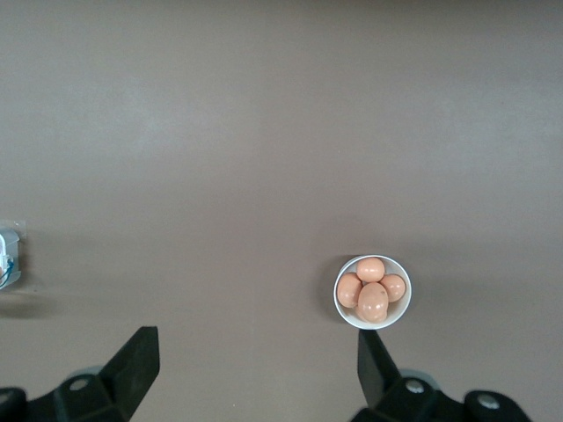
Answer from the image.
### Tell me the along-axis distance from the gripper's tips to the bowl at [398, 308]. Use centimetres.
The bowl at [398, 308] is 34.9 centimetres ahead.

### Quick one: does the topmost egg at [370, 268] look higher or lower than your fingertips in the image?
The topmost egg at [370, 268] is higher in the image.

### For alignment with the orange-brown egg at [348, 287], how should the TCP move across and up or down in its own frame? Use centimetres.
The gripper should go 11.3 centimetres right and 9.5 centimetres down.

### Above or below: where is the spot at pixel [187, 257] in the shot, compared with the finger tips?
In the shot, the spot at pixel [187, 257] is above the finger tips.

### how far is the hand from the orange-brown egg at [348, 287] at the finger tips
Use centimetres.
approx 37.3 centimetres

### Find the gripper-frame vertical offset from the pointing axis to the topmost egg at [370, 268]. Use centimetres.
In the gripper's own frame, the vertical correction needed to align with the topmost egg at [370, 268] is 6.5 centimetres down.

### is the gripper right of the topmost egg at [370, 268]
no

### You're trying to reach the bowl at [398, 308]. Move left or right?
That's right.

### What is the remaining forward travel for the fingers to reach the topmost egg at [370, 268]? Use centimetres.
Looks like 34.0 centimetres.

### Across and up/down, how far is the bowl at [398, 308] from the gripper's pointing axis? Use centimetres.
In the gripper's own frame, pointing the fingers straight at the bowl at [398, 308] calls for a shift of 19.2 centimetres right and 13.1 centimetres down.

